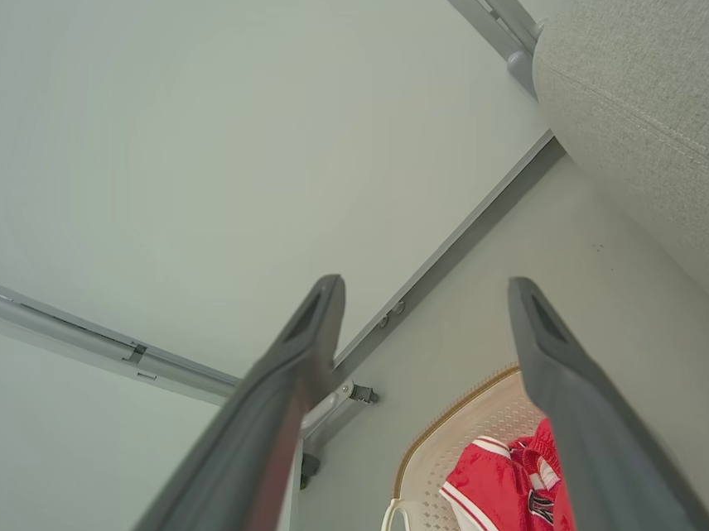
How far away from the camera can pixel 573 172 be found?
0.74 m

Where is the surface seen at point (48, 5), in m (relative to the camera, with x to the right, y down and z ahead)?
(-0.455, -0.388, 0.636)

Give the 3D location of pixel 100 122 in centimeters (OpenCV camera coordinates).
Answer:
(-42.8, -24.3, 73.8)

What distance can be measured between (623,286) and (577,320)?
0.08 meters

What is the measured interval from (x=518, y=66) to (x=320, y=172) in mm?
406

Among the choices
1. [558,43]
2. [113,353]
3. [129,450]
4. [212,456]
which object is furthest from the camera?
[113,353]

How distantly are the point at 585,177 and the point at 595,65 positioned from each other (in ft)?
1.55

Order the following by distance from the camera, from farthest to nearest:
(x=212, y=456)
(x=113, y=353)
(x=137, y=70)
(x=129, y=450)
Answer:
(x=113, y=353)
(x=129, y=450)
(x=137, y=70)
(x=212, y=456)

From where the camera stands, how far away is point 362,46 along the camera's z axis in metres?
0.67

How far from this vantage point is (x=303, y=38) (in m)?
0.67

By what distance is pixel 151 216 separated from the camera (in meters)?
0.84

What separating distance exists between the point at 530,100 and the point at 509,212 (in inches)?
9.56

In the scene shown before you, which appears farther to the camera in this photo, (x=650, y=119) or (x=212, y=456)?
(x=650, y=119)

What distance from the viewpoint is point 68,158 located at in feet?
2.54

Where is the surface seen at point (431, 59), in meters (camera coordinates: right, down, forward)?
(0.133, -0.356, 0.680)

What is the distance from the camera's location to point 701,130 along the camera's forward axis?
0.657 ft

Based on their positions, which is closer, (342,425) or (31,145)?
(31,145)

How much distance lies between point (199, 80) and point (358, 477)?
2.751ft

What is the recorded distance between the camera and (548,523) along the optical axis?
0.43 m

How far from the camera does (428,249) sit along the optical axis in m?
0.89

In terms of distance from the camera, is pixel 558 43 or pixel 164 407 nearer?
pixel 558 43

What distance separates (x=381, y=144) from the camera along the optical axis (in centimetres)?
76.3

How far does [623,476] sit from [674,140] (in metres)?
0.25
